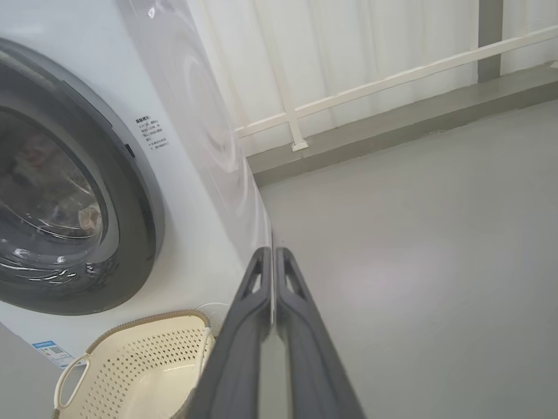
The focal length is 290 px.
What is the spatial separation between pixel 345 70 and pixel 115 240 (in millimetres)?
1239

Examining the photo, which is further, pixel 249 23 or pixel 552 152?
pixel 249 23

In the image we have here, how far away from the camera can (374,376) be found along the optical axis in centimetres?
50.6

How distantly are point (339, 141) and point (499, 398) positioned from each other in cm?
109.2

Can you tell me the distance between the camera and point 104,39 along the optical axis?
0.35 metres

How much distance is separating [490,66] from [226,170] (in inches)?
56.73

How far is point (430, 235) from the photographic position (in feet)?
2.53

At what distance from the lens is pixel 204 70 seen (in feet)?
2.26

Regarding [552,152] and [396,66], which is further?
[396,66]

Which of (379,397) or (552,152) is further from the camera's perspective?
(552,152)

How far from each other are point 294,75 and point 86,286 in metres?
1.20

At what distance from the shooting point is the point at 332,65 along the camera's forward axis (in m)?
1.33

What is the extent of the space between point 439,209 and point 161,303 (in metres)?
0.79

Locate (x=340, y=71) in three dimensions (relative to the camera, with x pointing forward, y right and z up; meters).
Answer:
(1.339, 0.269, 0.615)

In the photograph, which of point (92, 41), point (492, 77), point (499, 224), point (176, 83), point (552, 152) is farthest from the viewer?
point (492, 77)

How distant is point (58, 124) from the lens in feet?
1.20

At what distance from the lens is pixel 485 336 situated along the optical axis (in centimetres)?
51.3

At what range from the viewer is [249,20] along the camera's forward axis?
1258 millimetres

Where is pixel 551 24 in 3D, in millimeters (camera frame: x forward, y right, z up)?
(1215, 1112, 758)

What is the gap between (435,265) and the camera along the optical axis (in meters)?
0.68

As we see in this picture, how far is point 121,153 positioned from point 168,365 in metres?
0.52

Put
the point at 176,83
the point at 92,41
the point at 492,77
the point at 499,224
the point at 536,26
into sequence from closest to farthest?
the point at 92,41 → the point at 176,83 → the point at 499,224 → the point at 536,26 → the point at 492,77

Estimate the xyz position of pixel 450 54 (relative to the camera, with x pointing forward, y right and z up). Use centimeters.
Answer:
(130.8, 73.6, 66.6)
